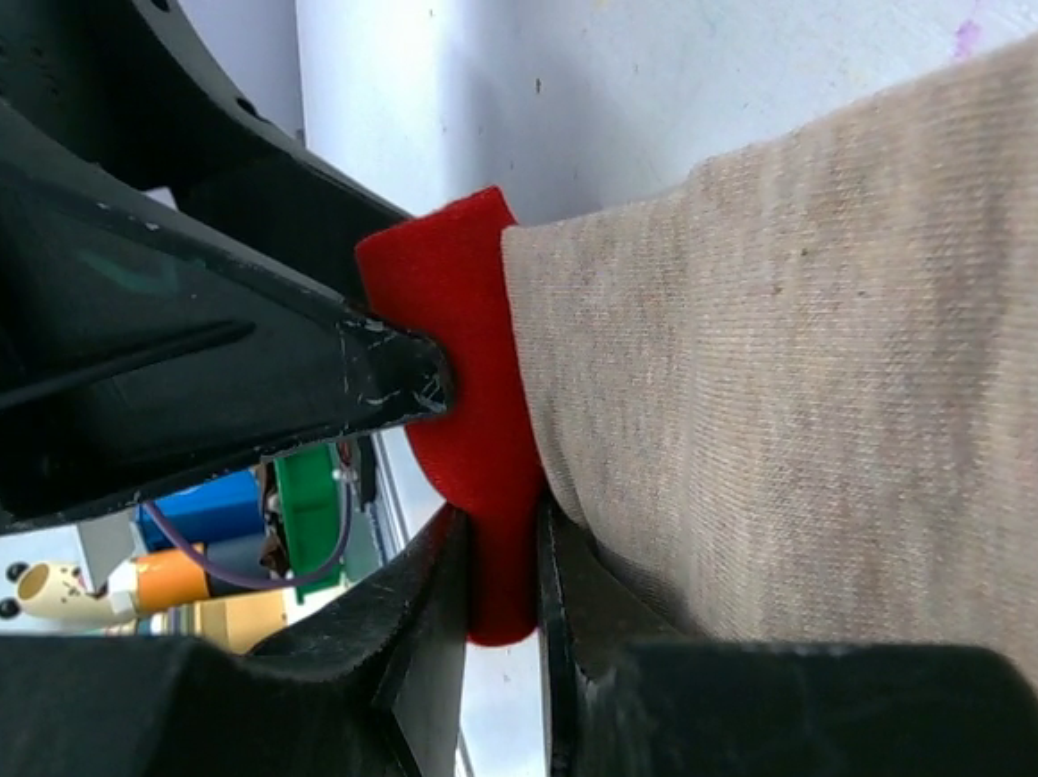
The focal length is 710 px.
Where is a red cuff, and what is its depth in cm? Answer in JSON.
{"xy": [433, 268], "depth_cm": 12.2}
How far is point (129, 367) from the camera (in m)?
0.118
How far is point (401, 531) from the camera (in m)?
0.414
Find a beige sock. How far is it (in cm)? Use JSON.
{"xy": [806, 367], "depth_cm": 7.4}
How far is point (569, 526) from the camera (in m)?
0.122
